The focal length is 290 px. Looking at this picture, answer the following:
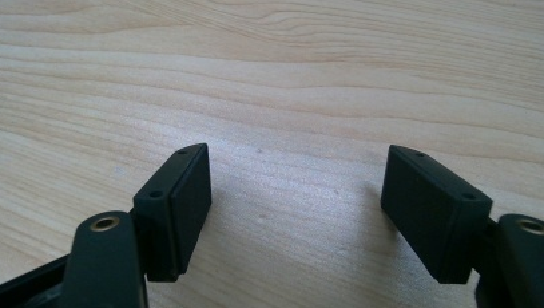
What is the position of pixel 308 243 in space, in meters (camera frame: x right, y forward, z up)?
(0.012, 0.100, -0.031)

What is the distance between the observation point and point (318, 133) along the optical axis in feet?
0.40

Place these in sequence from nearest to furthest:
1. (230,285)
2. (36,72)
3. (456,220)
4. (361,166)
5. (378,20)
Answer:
(456,220)
(230,285)
(361,166)
(36,72)
(378,20)

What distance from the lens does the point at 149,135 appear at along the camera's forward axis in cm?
12.0

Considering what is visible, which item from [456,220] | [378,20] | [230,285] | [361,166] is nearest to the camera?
[456,220]

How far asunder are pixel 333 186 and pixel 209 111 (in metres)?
0.06

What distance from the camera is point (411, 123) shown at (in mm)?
125

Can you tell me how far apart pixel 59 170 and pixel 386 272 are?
12.6cm

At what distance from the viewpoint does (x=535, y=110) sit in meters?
0.13

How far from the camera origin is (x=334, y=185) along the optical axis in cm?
11.0

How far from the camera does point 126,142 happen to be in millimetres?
118

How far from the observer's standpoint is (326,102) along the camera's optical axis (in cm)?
13.0

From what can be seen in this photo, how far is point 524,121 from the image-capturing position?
0.419 feet

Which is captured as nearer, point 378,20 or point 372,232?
point 372,232

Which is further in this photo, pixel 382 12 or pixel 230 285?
pixel 382 12

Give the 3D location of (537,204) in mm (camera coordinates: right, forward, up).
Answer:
(100, 108, -19)

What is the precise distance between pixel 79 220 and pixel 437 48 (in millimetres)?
178

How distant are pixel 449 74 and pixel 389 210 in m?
0.08

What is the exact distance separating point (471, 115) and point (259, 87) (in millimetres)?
95

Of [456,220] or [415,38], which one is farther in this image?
[415,38]

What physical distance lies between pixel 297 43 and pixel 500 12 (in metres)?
0.12

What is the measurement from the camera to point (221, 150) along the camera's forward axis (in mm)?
117

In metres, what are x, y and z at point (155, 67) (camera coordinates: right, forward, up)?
(-0.055, 0.138, 0.041)
